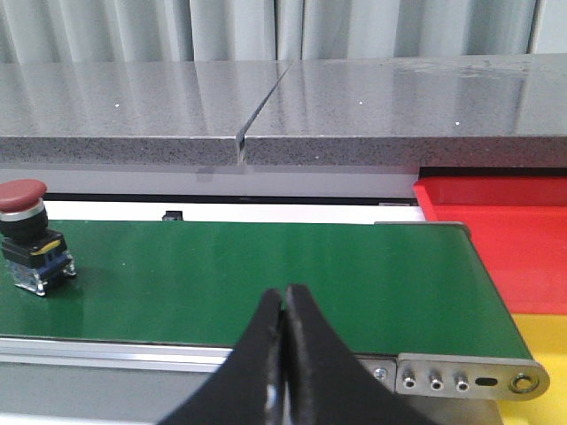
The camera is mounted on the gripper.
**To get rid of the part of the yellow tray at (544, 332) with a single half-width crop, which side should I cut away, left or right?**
right

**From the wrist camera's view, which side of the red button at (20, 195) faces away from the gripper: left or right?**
left

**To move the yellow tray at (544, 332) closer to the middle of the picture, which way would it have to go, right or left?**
left

